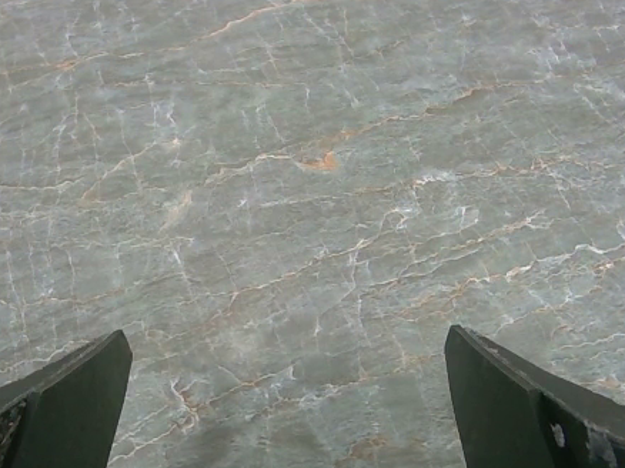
The range from the camera to the surface at (60, 159) is 30 centimeters.
The range from the camera to the surface at (592, 80) is 32 centimeters.
The surface at (291, 451) has a depth from the camera of 21 centimeters.
The surface at (36, 139) has a depth from the camera of 31 centimeters.
The offset in depth of the surface at (510, 32) relative to the surface at (447, 170) is 6 centimeters.
